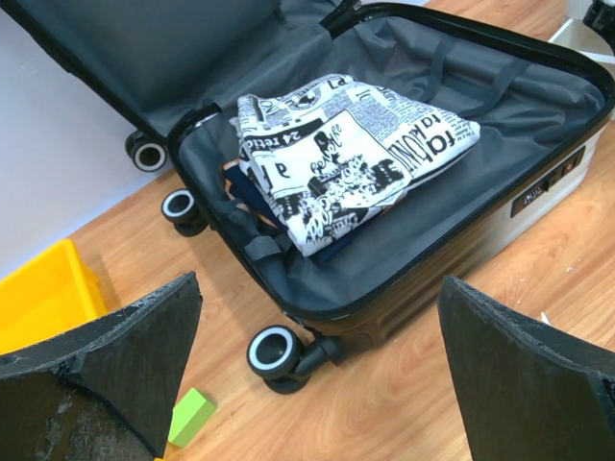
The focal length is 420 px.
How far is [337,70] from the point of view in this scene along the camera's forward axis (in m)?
0.657

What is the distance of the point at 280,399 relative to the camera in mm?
421

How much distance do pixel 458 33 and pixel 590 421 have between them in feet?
1.890

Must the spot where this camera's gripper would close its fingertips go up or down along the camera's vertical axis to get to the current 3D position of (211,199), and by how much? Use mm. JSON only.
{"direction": "up", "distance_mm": 56}

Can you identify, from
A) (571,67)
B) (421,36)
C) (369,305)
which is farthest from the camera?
(421,36)

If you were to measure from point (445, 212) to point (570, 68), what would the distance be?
199mm

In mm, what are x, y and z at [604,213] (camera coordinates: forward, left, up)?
(436, -324, 18)

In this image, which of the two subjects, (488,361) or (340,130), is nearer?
(488,361)

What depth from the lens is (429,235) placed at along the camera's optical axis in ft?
1.373

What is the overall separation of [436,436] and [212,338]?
10.54 inches

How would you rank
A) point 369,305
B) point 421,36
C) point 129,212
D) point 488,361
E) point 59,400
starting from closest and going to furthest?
point 59,400, point 488,361, point 369,305, point 421,36, point 129,212

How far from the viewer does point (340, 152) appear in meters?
0.480

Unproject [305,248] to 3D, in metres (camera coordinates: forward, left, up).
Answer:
(0.416, 0.002, -0.018)

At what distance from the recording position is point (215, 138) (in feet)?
1.937

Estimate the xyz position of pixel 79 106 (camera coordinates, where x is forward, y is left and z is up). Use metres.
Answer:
(0.625, 0.338, 0.185)

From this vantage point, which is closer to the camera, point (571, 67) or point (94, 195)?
point (571, 67)

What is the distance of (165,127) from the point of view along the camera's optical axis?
2.012ft

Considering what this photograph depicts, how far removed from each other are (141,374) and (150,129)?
0.562 m

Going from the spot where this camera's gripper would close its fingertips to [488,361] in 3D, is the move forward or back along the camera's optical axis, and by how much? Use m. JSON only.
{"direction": "back", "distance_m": 0.047}

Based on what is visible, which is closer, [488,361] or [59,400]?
[59,400]

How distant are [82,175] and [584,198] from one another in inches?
28.19

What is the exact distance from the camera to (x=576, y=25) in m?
0.541

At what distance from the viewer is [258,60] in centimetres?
62.3

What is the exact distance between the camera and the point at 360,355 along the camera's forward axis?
16.68 inches

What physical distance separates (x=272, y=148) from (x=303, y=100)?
103 millimetres

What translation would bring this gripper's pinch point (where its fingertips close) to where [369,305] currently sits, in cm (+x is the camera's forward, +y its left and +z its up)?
(18.1, -4.6, -4.1)

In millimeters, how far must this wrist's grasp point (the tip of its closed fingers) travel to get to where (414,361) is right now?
295
